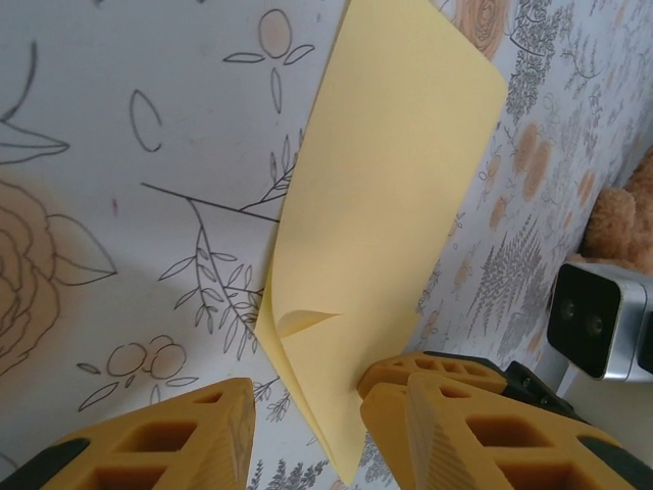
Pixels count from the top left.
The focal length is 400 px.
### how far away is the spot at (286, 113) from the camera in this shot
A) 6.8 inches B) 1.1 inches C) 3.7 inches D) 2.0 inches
C)

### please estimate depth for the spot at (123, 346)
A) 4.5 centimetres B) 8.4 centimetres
B)

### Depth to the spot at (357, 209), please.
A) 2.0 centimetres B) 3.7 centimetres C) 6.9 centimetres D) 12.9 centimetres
D)

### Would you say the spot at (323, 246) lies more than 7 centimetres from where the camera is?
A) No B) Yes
B)

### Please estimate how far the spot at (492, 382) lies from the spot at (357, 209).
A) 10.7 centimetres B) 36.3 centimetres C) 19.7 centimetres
A)

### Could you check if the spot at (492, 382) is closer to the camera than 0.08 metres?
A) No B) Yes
A)

